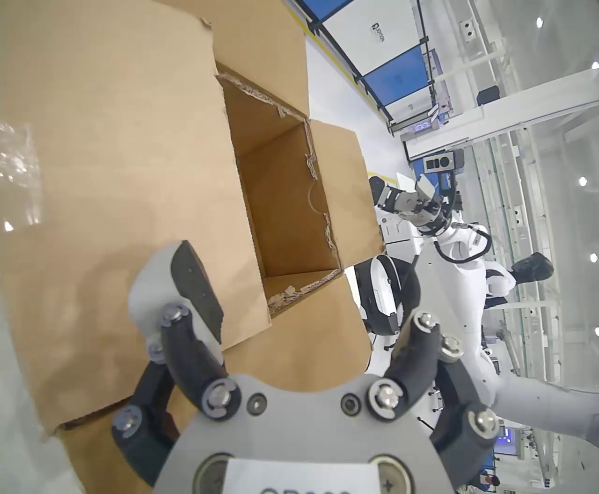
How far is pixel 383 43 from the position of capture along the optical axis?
2.667m

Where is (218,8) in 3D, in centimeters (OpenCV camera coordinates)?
(-7.8, -21.6, 18.6)

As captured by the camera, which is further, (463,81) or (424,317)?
(463,81)

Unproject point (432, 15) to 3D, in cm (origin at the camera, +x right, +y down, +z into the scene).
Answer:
(263.6, -481.7, 417.6)

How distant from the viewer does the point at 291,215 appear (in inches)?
15.18

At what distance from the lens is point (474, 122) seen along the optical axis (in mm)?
4281

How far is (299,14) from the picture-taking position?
2087mm

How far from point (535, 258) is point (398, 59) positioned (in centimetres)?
310.2

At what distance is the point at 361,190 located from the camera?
1.347 feet

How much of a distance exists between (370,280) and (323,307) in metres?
1.689

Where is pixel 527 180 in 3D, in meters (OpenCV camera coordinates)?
(4.890, -1.472, 4.587)

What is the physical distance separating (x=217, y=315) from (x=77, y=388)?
0.232 feet

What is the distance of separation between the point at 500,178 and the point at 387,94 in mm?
3470

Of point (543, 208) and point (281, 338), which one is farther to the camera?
point (543, 208)

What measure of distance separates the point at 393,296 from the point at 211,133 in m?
2.165

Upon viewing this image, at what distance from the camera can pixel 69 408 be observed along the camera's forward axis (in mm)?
89

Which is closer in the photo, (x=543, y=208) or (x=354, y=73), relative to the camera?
(x=354, y=73)

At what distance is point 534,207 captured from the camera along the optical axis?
15.159 ft

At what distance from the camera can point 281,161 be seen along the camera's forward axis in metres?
0.367

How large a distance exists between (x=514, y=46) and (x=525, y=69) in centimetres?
53.6

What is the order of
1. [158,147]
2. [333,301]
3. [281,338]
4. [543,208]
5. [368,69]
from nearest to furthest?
1. [158,147]
2. [281,338]
3. [333,301]
4. [368,69]
5. [543,208]

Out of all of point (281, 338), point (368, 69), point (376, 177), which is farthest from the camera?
point (368, 69)

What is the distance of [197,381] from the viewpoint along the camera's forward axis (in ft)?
0.216
